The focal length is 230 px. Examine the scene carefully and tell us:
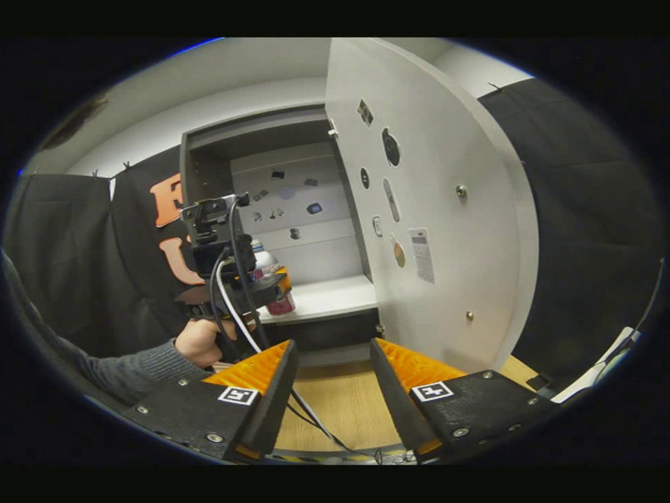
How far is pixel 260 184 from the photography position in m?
0.87

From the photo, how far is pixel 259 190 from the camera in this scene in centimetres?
87.2

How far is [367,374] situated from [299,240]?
631 millimetres

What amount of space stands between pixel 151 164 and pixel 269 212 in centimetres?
97.9

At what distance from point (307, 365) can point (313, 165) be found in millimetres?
852

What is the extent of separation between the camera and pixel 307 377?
2.118 ft

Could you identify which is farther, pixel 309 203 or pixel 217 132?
pixel 309 203

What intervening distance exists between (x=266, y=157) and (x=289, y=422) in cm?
105.1

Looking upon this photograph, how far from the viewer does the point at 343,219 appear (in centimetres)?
94.1

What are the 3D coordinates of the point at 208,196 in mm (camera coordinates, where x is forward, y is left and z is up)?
(594, 371, 196)

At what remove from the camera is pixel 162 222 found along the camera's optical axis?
1051 millimetres

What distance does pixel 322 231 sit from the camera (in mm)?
939

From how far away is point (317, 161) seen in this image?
0.88 metres

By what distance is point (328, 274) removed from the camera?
0.97m

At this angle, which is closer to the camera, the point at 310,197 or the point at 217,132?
the point at 217,132

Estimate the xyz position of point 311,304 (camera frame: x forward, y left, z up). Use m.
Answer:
(0.644, 0.066, -0.173)

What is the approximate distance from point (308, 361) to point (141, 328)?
108.2 centimetres

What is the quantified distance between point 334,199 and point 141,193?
1.19 metres

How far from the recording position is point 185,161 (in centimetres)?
45.7

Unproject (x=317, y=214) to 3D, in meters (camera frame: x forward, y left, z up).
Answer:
(0.924, 0.067, 0.175)

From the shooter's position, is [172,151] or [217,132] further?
[172,151]
